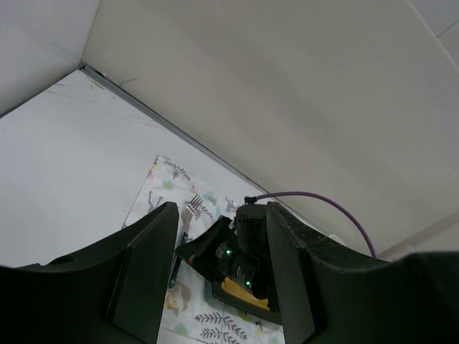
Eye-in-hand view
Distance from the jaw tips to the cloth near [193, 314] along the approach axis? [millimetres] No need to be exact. 32
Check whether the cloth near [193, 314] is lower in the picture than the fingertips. yes
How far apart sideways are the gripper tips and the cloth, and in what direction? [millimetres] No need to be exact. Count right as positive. -57
